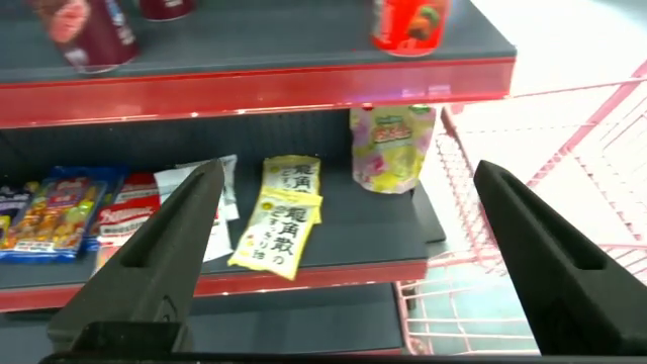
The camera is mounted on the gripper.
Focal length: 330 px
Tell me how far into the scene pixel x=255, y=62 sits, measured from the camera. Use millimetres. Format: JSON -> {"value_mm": 306}
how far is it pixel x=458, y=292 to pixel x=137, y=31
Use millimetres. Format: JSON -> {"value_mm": 1092}
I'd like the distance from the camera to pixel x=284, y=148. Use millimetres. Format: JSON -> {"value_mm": 786}
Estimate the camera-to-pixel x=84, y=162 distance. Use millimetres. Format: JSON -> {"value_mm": 784}
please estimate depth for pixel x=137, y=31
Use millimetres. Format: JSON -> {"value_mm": 362}
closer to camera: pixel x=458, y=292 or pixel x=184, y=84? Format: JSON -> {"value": "pixel x=184, y=84"}
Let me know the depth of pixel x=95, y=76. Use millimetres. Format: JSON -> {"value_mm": 308}
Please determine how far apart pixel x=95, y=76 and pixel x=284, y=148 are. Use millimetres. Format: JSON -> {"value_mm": 493}
